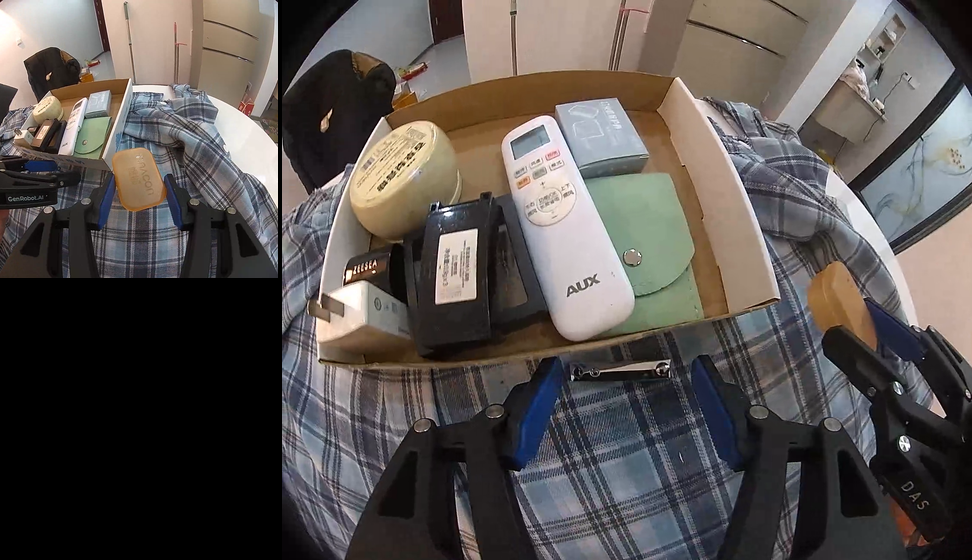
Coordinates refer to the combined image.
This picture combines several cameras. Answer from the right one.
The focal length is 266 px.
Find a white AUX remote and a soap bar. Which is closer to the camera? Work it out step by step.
White AUX remote: pixel (563, 228), depth ≈ 12.4 cm
Soap bar: pixel (840, 297), depth ≈ 10.0 cm
Depths: 10.0 < 12.4
Answer: soap bar
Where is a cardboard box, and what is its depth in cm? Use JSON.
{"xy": [718, 182], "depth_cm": 14.4}
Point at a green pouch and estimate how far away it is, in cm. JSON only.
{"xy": [649, 240], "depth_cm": 14.5}
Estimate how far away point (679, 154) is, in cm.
17.7
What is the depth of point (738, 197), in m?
0.13
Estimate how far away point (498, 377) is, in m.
0.12
